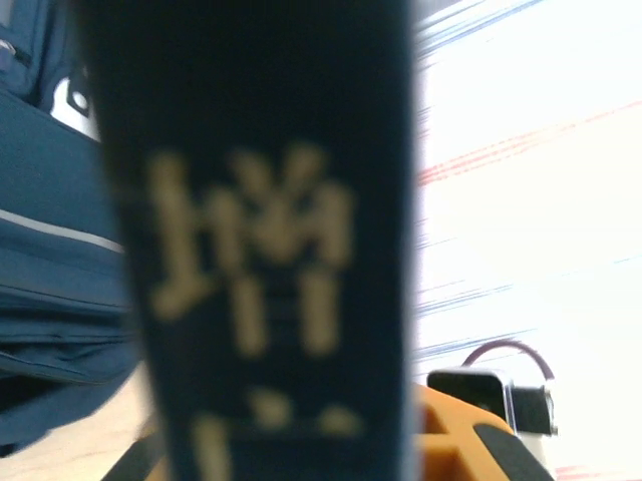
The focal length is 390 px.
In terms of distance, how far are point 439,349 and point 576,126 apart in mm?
428

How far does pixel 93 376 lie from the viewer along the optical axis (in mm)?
279

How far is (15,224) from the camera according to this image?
26.1 centimetres

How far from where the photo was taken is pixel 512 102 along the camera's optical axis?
2.167ft

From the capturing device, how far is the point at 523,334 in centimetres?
63.3

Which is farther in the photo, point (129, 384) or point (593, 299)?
point (593, 299)

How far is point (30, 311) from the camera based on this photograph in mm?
254

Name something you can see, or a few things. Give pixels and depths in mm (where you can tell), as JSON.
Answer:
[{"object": "bag", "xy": [45, 200], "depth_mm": 285}, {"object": "book", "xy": [272, 200]}]

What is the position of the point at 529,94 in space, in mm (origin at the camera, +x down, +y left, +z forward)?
(-241, -357, 651)

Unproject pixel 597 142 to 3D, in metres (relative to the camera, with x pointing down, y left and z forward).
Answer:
(-0.150, -0.442, 0.609)

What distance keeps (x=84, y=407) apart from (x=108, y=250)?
0.401 feet

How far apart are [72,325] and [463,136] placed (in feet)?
2.11

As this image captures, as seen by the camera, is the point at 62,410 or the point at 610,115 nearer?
the point at 62,410

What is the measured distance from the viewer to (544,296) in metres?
0.62

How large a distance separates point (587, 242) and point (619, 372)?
0.658ft

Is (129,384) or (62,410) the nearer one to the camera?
(62,410)

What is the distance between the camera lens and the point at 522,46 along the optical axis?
0.66 m

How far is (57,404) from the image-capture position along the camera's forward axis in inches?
10.49
